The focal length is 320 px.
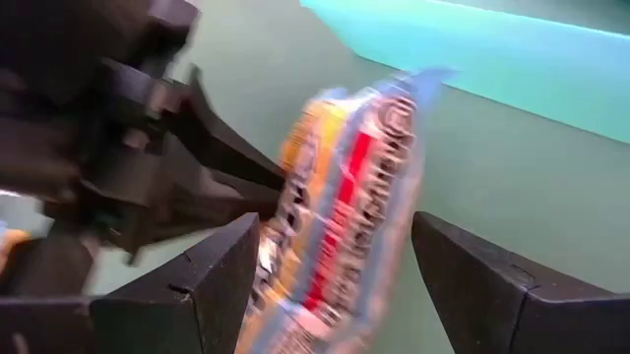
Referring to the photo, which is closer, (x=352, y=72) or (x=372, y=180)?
(x=372, y=180)

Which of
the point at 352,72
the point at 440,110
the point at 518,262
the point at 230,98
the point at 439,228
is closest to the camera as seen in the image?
the point at 518,262

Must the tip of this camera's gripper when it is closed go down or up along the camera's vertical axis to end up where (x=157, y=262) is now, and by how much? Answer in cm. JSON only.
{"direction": "down", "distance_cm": 4.3}

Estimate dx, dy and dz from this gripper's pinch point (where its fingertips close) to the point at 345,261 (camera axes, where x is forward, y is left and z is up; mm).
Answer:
(20, -2, -15)

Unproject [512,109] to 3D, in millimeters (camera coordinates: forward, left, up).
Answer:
(149, -93, 31)

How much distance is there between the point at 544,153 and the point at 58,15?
0.18 metres

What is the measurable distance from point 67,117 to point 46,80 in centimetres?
1.4

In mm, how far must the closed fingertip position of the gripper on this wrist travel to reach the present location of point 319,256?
27

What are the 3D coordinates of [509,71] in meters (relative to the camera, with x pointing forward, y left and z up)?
(0.119, -0.073, 0.039)

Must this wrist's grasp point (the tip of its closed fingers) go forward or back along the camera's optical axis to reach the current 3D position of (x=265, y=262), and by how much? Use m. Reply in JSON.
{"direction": "forward", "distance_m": 0.037}

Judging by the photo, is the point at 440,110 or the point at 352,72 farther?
the point at 352,72

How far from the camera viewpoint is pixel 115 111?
0.11m

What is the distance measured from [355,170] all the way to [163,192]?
0.07m

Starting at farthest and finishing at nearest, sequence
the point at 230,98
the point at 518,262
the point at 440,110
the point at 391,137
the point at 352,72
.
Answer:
the point at 230,98 > the point at 352,72 > the point at 440,110 > the point at 391,137 > the point at 518,262

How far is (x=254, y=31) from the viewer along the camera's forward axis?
0.824ft

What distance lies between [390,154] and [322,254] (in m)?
0.05

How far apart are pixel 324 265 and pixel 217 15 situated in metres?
0.25

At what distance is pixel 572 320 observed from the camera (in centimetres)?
5.1

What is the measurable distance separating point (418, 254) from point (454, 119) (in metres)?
0.08

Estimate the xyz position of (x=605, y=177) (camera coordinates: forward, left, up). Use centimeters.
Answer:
(12.7, -11.6, 0.0)

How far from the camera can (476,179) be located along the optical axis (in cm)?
14.9

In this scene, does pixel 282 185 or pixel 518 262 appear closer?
pixel 518 262

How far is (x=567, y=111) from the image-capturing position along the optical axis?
12.4 cm

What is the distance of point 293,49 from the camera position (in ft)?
0.74

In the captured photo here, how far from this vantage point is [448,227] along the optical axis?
0.09m

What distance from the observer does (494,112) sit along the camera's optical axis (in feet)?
0.50

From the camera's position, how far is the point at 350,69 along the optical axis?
0.20m
